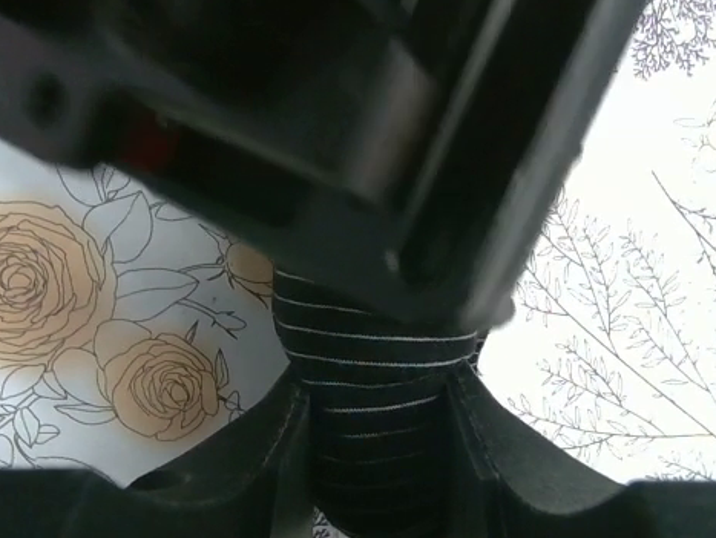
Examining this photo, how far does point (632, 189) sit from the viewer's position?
0.552ft

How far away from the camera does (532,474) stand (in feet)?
0.245

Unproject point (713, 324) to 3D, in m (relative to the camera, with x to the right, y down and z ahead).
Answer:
(0.107, 0.017, 0.174)

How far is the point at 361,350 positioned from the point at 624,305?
9.4 centimetres

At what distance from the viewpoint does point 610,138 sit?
0.167 m

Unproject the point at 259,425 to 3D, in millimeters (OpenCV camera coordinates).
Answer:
(-16, 25, 97)

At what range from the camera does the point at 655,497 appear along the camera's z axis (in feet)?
0.106

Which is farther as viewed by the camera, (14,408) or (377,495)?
(14,408)

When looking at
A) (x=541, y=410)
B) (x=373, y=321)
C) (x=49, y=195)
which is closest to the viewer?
(x=373, y=321)

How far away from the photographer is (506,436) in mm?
93

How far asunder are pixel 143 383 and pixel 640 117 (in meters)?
0.152

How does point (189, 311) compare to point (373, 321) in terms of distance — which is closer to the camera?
point (373, 321)

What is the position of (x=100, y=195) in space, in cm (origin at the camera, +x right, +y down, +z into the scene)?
(-6.2, -1.7, 14.8)

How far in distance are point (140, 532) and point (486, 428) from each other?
2.90 inches

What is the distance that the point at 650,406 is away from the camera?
172mm

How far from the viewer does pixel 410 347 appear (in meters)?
0.115

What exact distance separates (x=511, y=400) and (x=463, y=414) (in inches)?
2.66

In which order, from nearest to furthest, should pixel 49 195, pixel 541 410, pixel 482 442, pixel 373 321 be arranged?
1. pixel 482 442
2. pixel 373 321
3. pixel 49 195
4. pixel 541 410

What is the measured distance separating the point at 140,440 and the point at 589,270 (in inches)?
5.05

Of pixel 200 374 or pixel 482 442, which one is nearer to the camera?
pixel 482 442

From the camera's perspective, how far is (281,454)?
86 mm

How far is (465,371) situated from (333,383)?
0.028m

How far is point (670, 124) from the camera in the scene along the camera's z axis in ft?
0.555
